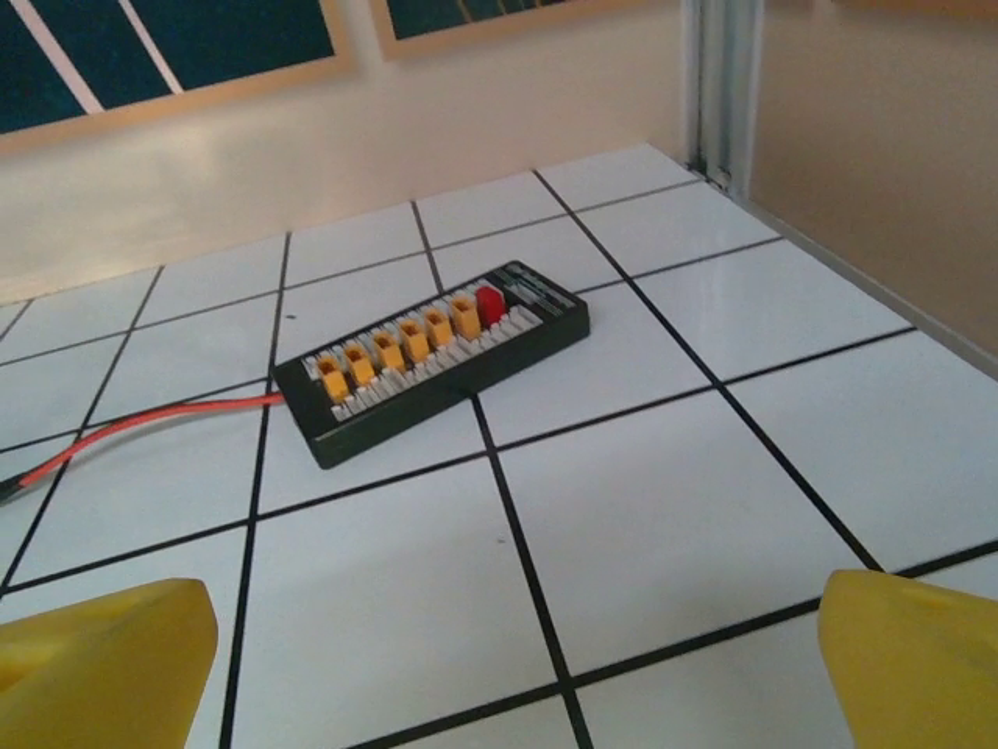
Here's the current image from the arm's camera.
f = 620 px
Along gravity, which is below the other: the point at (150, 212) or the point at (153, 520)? The point at (153, 520)
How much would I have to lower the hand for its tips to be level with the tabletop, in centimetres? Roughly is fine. 9 cm
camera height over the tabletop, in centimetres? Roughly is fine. 18 cm
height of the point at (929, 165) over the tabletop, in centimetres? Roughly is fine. 3 cm
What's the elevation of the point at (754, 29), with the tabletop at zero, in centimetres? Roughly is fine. 8 cm
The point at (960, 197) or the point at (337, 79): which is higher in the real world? The point at (337, 79)
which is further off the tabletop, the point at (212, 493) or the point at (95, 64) The point at (95, 64)
